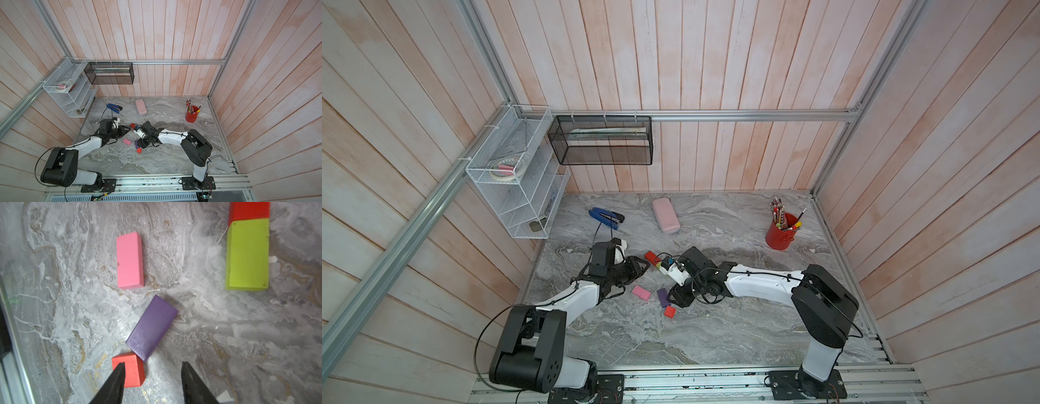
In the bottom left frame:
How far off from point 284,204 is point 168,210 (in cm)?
11.7

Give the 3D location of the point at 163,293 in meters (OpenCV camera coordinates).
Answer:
(0.002, -0.010, 0.140)

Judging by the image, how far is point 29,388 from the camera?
0.547 feet

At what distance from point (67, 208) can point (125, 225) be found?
11.8 centimetres

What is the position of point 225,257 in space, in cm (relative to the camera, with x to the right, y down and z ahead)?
(6.8, -4.5, 13.0)

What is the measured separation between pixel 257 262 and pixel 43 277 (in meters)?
0.285

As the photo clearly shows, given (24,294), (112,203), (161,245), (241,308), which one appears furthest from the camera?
(24,294)

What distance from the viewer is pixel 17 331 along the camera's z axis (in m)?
0.183

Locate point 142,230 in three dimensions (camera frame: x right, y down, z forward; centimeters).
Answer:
(-2.5, -8.7, 15.3)

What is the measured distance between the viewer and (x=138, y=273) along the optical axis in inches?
5.20

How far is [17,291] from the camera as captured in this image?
0.630 ft

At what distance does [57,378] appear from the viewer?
158mm

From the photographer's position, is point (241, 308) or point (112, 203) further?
point (112, 203)

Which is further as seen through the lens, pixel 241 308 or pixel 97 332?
pixel 97 332

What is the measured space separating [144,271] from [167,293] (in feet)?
0.126

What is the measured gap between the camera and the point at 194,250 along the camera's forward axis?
137mm

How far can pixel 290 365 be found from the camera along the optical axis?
0.111 metres

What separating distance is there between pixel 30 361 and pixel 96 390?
0.124 m

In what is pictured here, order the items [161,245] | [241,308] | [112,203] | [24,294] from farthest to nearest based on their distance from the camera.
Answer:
1. [24,294]
2. [112,203]
3. [161,245]
4. [241,308]

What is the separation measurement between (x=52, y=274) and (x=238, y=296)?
0.258 m

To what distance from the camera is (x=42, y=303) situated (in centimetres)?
17.7

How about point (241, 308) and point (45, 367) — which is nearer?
point (241, 308)

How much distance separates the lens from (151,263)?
0.146 meters
